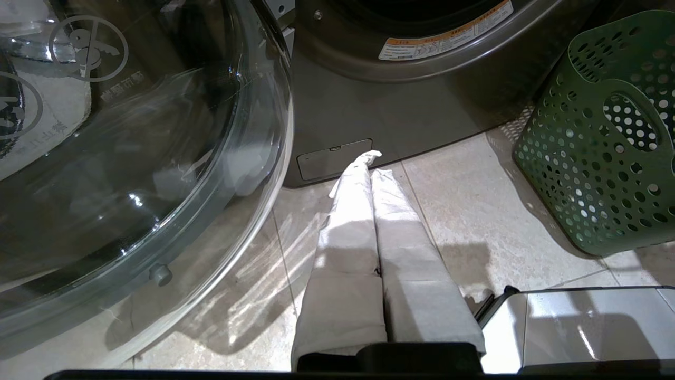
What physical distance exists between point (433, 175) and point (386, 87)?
0.330 m

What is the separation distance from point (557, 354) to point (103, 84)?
2.231ft

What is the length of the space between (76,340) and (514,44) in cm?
105.5

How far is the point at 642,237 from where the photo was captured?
59.5 centimetres

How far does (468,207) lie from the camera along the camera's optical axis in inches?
32.67

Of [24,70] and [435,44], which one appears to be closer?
[24,70]

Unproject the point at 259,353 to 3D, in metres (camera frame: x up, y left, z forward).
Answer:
(-0.332, 0.158, 0.708)

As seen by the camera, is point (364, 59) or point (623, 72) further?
point (623, 72)

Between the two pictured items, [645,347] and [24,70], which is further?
[645,347]

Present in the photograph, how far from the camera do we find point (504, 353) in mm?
457

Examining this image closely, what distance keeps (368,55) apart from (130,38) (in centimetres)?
35.1

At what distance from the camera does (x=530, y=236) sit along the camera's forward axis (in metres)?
0.792

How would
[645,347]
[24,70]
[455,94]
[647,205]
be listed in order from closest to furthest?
[24,70] < [645,347] < [647,205] < [455,94]

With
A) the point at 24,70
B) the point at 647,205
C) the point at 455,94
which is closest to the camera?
the point at 24,70

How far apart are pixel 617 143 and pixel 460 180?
13.41 inches

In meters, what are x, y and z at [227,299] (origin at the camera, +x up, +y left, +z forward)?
(-0.234, 0.241, 0.757)

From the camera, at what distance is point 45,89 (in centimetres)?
40.4

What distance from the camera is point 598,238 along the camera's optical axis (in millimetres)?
686

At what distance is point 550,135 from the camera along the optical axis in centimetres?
71.1

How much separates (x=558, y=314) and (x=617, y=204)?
0.912 ft

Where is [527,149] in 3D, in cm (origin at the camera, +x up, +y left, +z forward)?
(10.2, -44.7, 80.1)

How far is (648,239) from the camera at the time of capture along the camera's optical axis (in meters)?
0.591

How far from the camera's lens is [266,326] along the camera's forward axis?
28.74 inches
